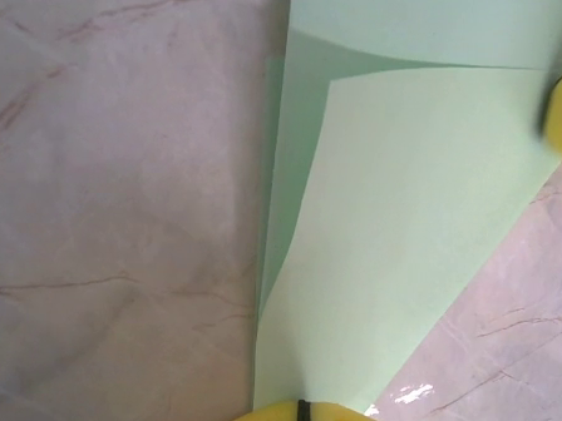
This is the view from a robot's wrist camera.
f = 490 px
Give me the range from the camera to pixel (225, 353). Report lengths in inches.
3.1 in
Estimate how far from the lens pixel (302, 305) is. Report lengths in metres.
0.083 m
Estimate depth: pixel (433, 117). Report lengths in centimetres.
8.6 cm
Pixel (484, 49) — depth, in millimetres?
88 mm
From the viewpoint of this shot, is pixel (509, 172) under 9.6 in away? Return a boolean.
true
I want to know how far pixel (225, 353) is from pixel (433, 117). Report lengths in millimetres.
54 mm
